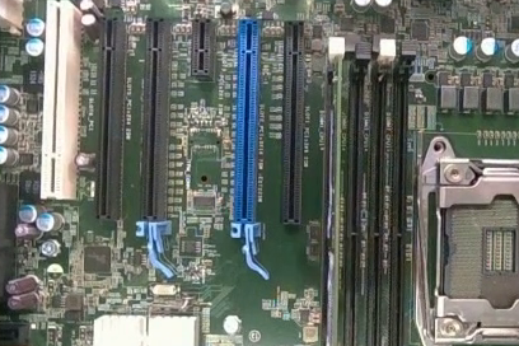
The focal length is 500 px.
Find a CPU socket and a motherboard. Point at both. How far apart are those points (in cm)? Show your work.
CPU socket: at (501, 270), depth ~ 23.0 cm
Motherboard: at (383, 152), depth ~ 23.0 cm
Difference across the image ~ 7.7 cm
Depth difference = 23.0 - 23.0 = 0.0 cm
Distance = sqrt(difference across the image**2 + depth difference**2) = sqrt(7.7**2 + 0.0**2) = 7.7 cm
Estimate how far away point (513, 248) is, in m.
0.231
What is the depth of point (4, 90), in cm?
22.0
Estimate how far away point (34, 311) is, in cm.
22.7
